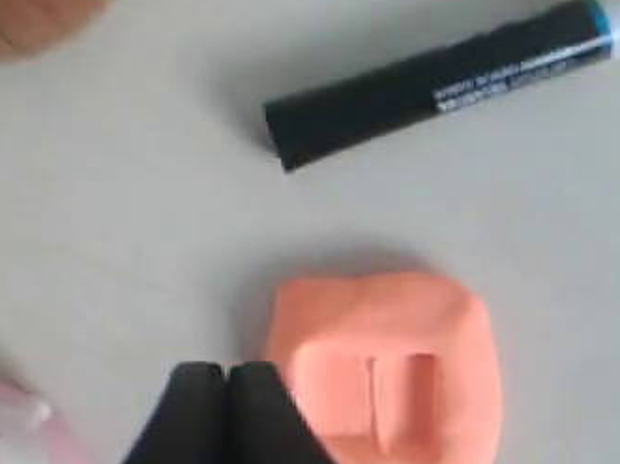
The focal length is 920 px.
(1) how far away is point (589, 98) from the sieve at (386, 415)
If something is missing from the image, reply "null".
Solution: null
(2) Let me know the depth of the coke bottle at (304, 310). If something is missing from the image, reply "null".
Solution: null
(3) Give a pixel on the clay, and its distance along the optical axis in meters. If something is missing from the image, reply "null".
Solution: (390, 391), 0.212 metres
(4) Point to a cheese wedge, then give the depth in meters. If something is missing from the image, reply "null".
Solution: null
